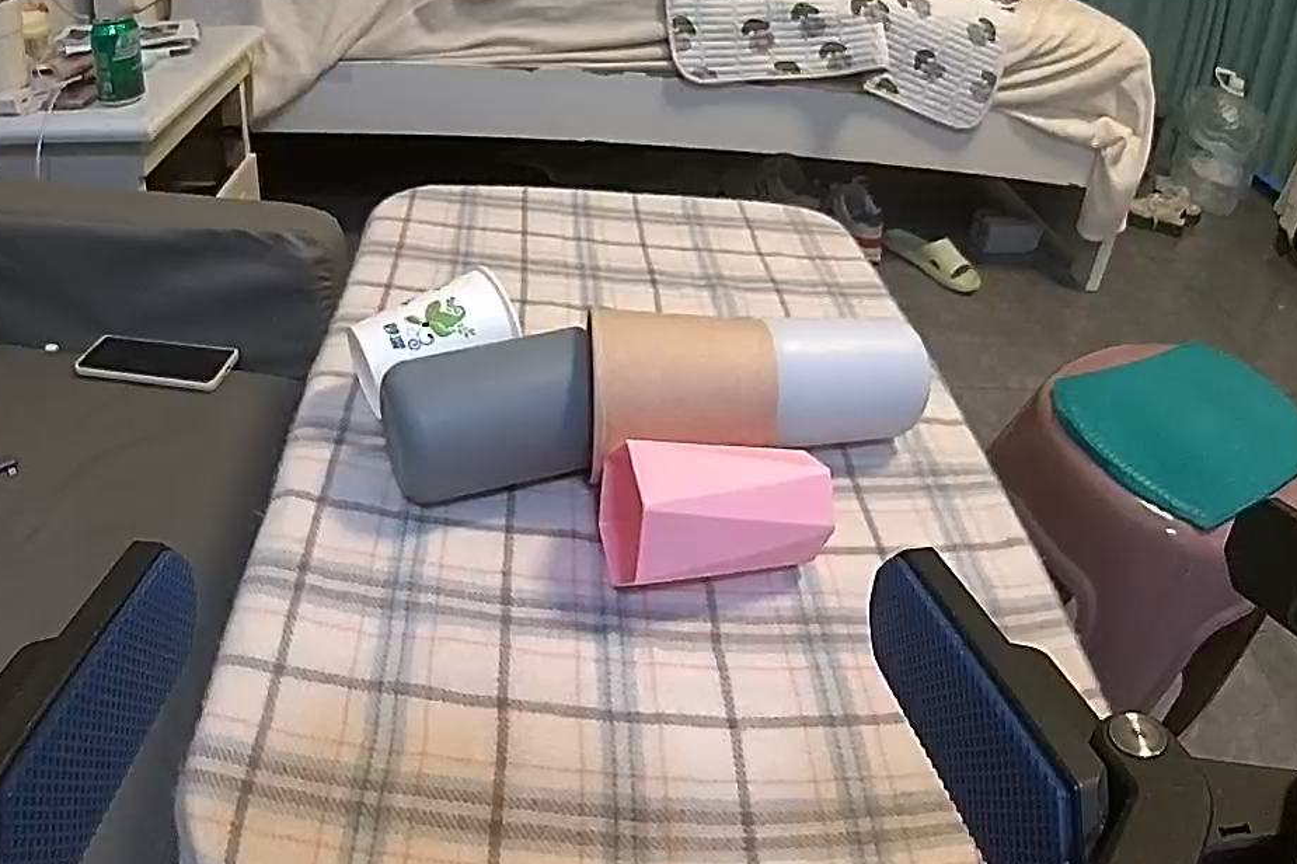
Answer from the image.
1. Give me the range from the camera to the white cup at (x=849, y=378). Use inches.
16.9 inches
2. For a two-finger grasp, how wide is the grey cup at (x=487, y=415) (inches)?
3.9 inches
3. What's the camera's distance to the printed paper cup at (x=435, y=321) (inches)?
17.7 inches
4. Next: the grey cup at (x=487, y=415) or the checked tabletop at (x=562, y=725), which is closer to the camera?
The checked tabletop
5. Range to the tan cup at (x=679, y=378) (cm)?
39.4 centimeters
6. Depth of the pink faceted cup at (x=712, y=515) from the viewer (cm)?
34.8 centimeters
